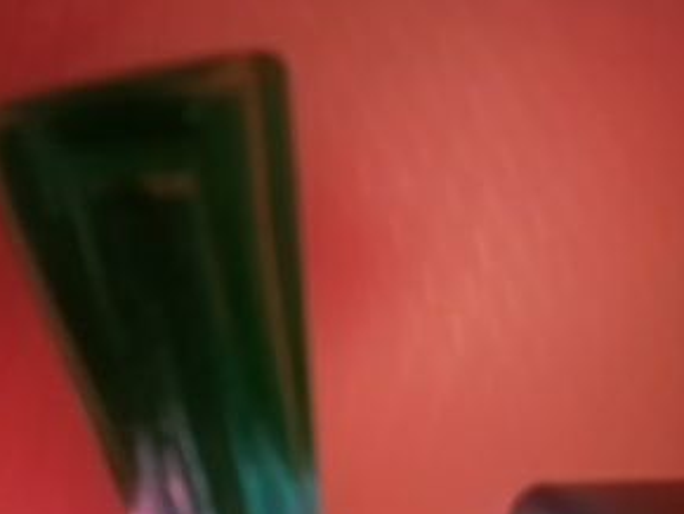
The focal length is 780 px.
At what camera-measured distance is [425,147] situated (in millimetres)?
148

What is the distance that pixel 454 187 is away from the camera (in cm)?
15.0

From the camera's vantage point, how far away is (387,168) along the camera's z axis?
14.8 centimetres

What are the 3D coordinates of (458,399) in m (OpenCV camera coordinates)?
(0.023, 0.028, 0.156)

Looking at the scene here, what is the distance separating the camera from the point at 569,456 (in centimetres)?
16.0

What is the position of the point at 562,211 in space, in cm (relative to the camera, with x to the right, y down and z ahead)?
(4.2, -0.9, 15.3)

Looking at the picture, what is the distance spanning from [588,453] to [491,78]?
3.05 inches

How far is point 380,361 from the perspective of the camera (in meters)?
0.15

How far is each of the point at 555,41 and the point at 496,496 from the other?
0.09 metres

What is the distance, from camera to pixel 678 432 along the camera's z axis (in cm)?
16.1

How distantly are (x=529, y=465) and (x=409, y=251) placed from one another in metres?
0.05

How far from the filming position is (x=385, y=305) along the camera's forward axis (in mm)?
151

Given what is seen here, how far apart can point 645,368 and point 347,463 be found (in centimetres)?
6.3

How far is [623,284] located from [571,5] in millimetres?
53

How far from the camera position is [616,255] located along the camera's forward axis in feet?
0.51

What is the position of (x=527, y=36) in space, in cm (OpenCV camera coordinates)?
(3.4, -4.0, 14.7)

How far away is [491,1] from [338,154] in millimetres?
39

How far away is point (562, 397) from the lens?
0.16m
